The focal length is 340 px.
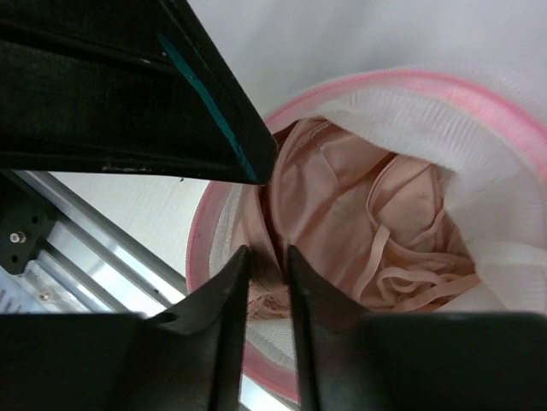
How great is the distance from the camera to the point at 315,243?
18.7 cm

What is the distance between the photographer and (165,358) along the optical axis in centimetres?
4.6

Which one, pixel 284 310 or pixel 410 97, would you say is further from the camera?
pixel 284 310

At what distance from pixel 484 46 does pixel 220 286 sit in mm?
220

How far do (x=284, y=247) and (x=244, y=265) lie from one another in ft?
0.074

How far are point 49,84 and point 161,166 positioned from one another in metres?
0.027

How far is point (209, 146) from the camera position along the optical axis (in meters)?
0.085

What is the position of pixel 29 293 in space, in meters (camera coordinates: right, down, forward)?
(-0.212, 0.076, 0.289)

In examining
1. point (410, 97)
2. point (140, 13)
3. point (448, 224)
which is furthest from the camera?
point (448, 224)

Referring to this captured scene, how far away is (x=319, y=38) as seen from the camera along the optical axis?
22.9cm

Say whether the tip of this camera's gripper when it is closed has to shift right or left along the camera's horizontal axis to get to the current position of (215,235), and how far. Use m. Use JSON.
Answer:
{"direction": "left", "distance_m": 0.023}

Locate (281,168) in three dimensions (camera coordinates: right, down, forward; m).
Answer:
(0.004, -0.018, 0.155)

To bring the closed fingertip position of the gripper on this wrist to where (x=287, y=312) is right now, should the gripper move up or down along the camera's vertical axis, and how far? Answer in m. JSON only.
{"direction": "down", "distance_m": 0.034}

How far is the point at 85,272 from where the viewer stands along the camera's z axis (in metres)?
0.278

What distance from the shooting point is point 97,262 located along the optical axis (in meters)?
0.275

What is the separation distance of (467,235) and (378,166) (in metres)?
0.059

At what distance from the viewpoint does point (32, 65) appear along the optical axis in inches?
2.52

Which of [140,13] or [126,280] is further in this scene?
[126,280]

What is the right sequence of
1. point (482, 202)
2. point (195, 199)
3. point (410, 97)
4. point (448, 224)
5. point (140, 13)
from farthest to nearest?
point (195, 199) → point (448, 224) → point (482, 202) → point (410, 97) → point (140, 13)

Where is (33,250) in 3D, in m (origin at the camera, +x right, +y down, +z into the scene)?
(-0.202, 0.037, 0.280)

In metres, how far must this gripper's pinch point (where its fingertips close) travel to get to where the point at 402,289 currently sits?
0.087

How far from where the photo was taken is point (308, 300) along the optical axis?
8.9cm

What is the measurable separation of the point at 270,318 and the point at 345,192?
81mm

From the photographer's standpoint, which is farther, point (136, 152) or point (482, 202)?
point (482, 202)

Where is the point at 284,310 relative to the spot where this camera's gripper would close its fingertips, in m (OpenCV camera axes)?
(0.008, 0.032, 0.021)

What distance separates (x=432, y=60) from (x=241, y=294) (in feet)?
0.636

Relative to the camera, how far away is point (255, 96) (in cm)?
24.1
